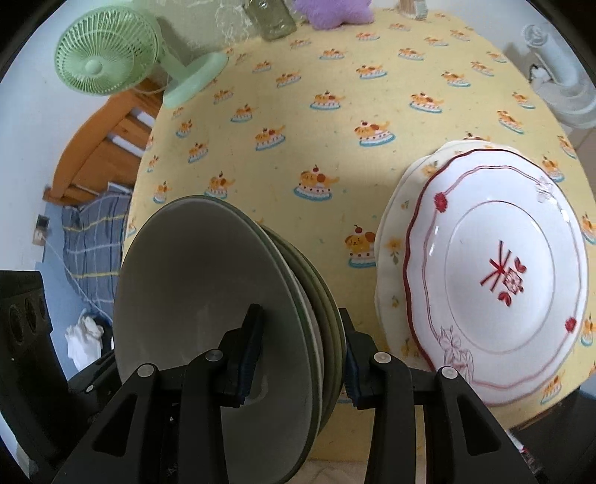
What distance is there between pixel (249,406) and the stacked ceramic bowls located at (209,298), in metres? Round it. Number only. 0.07
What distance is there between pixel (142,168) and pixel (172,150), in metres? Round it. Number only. 0.08
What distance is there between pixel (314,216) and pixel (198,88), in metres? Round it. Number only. 0.37
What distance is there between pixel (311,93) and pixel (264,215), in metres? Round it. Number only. 0.17
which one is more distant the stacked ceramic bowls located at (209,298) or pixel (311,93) pixel (311,93)
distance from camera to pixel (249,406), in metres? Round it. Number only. 0.11
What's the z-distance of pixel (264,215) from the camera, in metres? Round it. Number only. 0.22
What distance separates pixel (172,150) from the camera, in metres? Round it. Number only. 0.30
